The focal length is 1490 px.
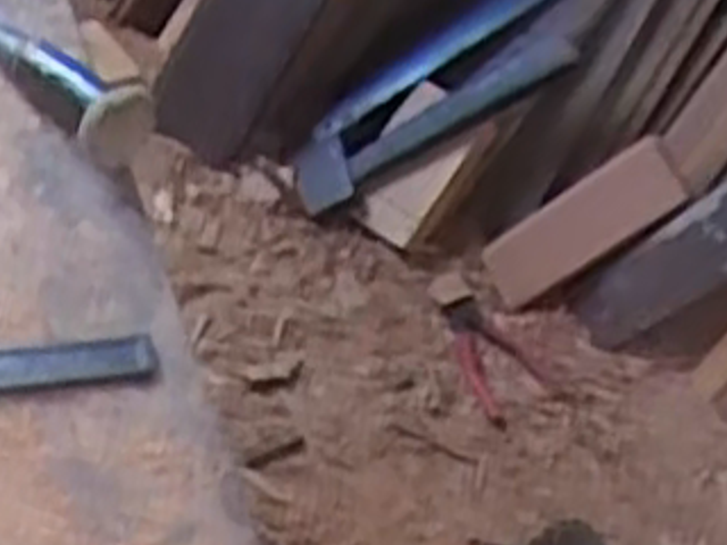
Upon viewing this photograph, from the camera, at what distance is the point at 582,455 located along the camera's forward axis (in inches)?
58.85

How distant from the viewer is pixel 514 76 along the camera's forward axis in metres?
1.571

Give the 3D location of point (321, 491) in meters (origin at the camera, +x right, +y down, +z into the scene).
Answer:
(-0.040, 0.210, 1.424)

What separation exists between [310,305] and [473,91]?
0.901 feet

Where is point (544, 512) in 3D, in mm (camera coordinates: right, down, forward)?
(173, 232, 1456)

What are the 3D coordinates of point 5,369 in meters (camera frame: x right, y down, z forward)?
(-0.179, 0.048, 0.731)

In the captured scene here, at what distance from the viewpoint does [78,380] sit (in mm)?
739

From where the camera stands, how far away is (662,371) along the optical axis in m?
1.573

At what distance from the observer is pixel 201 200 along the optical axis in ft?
5.118

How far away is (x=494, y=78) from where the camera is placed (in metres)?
1.573

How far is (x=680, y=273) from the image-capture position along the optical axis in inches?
61.19

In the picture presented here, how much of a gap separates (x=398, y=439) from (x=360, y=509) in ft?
0.298

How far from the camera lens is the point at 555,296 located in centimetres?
160.2

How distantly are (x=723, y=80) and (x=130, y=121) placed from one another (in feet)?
2.953

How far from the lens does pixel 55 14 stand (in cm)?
89.2

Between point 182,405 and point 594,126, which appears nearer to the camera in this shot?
point 182,405

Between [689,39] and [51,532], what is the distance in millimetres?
1179

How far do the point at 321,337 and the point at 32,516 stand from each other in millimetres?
849

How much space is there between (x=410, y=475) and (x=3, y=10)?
2.346ft
